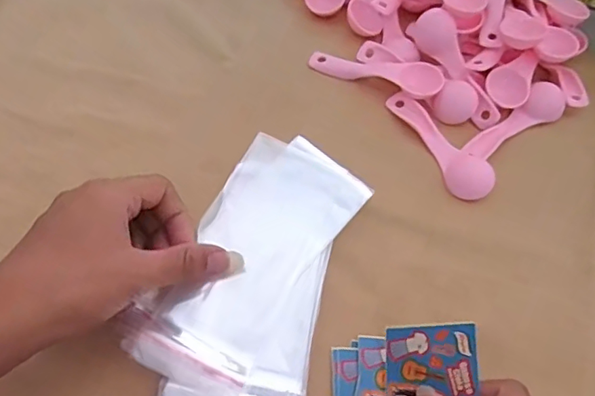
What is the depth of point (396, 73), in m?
0.426
